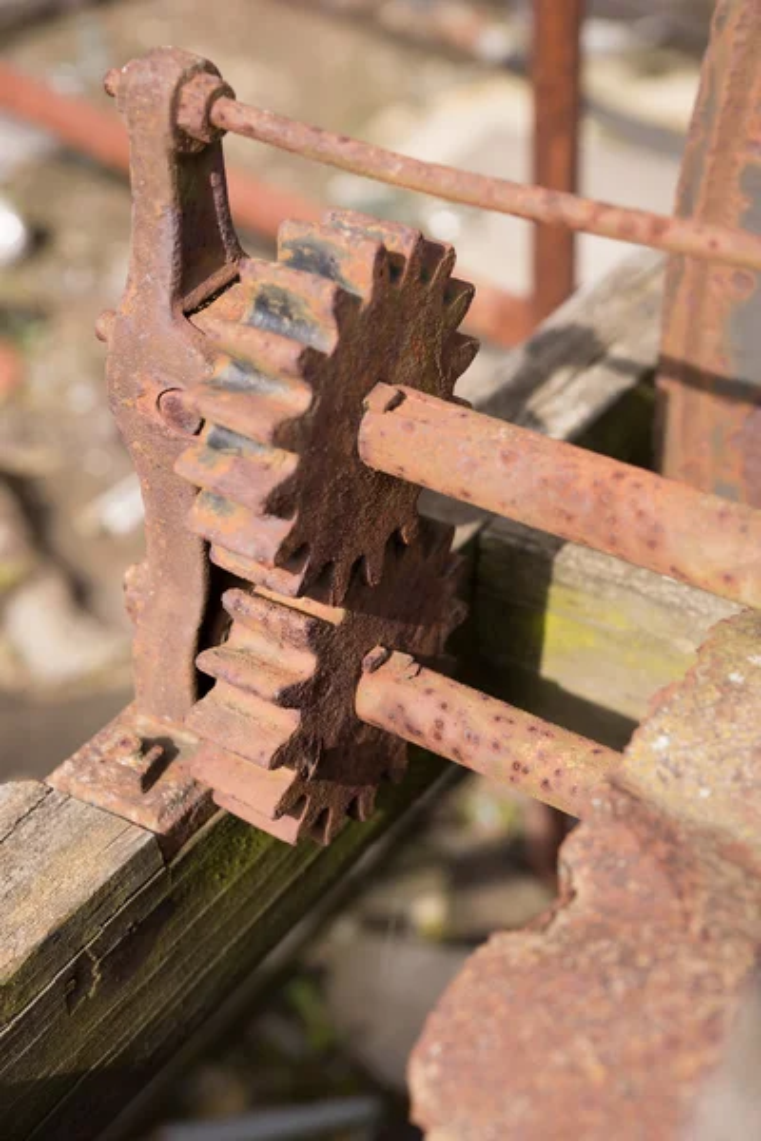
**Depth reading at the rusty metal rod at 482,733?
1) 0.889 meters
2) 0.523 meters**
1) 0.889 meters

**Is the rusty gear at 318,398 nearer the camera than pixel 701,426, or is it the reverse?
1) the rusty gear at 318,398
2) pixel 701,426**
1) the rusty gear at 318,398

**Distance of the rusted metal bracket at 160,432 from the lens?
1) 0.181 meters
2) 0.875 meters
3) 0.083 meters
4) 0.398 meters**
2) 0.875 meters

**Find the depth of the gear tooth at 238,468.
1) 0.804 meters
2) 1.420 meters**
1) 0.804 meters

**Where along the depth axis is pixel 442,696, counting from the camera?
1) 1.279 meters
2) 2.577 meters
3) 1.815 meters
4) 0.901 meters**
4) 0.901 meters

